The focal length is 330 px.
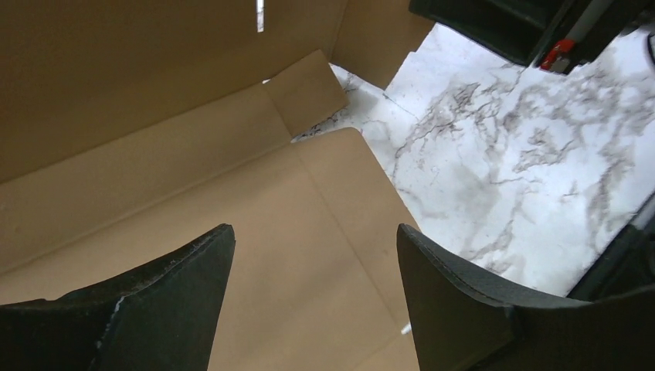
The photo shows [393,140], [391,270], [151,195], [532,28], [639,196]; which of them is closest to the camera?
[532,28]

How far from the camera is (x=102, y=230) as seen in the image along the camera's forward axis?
23.9 cm

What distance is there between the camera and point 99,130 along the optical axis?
23.7 cm

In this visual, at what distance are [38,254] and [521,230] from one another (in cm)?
39.0

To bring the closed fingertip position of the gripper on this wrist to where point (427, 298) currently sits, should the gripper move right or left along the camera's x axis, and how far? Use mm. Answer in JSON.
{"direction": "right", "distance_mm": 37}

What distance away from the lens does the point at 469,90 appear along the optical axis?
13.67 inches

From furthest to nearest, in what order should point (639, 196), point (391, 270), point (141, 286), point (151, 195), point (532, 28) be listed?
point (639, 196) > point (391, 270) > point (151, 195) > point (532, 28) > point (141, 286)

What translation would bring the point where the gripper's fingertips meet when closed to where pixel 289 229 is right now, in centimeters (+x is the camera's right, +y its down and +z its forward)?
(-2.6, 1.3, 11.8)

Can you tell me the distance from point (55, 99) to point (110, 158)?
0.070 m

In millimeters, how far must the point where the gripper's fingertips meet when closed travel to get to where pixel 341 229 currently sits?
129

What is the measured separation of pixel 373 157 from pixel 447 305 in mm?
222

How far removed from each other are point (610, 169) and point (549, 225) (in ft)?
0.372

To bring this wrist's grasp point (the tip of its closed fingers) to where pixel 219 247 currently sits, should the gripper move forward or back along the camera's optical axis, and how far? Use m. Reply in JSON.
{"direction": "back", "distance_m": 0.020}

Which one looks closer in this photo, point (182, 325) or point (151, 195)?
point (182, 325)

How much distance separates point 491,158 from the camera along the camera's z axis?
0.330 m

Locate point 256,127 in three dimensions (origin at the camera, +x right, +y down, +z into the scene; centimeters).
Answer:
(-6.4, -5.2, 28.5)

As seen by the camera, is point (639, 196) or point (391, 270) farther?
point (639, 196)

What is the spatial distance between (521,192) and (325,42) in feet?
0.765

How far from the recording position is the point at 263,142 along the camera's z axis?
0.283 metres

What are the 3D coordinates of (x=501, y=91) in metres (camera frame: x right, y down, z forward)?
(0.184, -0.105, 0.357)

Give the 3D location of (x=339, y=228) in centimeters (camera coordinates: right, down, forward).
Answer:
(0.7, 3.2, 27.6)

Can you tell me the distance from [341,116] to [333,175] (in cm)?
5.8

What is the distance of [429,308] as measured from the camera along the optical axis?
10.1 centimetres

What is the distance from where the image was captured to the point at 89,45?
171 millimetres

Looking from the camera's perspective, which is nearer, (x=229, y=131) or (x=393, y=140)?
(x=229, y=131)

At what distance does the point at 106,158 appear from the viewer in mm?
253

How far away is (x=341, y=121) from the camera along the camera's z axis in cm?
30.5
